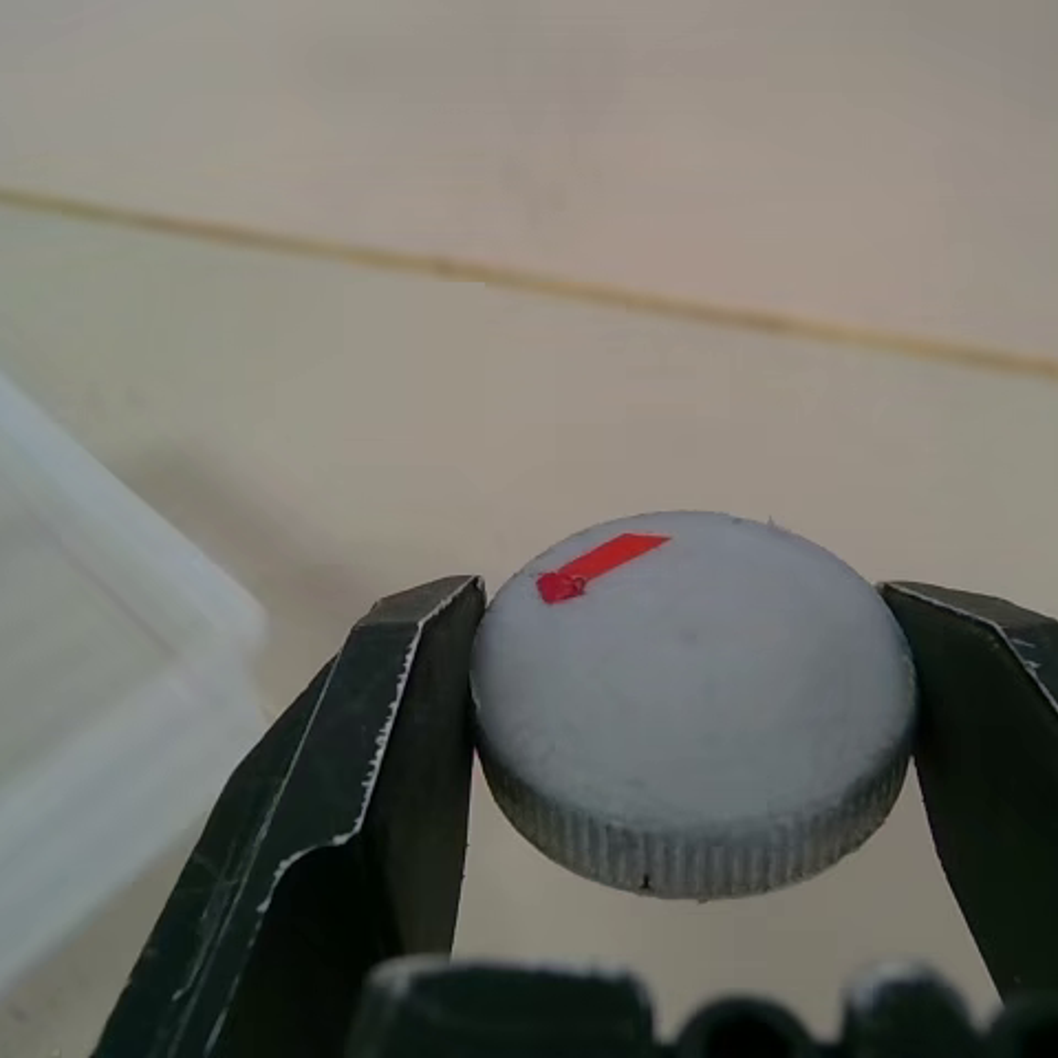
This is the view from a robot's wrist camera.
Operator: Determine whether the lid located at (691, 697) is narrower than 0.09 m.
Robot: yes
